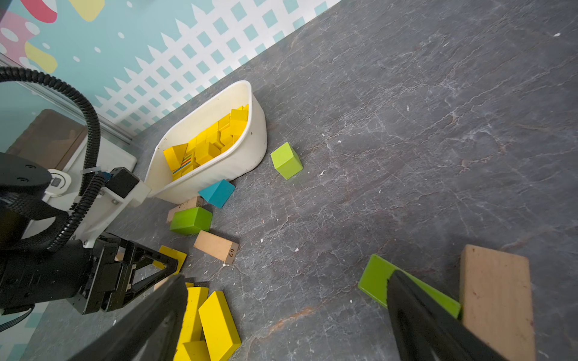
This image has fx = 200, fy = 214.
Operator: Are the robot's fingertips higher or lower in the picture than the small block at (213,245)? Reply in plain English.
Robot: The robot's fingertips are lower in the picture.
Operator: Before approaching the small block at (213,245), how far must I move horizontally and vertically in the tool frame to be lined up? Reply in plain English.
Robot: It's 100 millimeters left and 120 millimeters down in the gripper's frame.
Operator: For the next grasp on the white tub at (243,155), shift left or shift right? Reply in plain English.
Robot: I'm going with left.
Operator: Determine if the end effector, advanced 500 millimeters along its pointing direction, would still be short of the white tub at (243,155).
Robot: no
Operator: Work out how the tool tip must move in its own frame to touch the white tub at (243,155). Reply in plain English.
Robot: In the end effector's frame, the offset from the fingertips to the white tub at (243,155) is 62 millimeters left, 22 millimeters down and 215 millimeters forward.
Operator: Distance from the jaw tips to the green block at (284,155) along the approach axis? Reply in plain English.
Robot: 191 millimeters.
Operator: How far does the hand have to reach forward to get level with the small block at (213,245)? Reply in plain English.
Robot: About 149 millimeters, forward only.
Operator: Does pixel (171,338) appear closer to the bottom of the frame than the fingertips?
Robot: Yes.
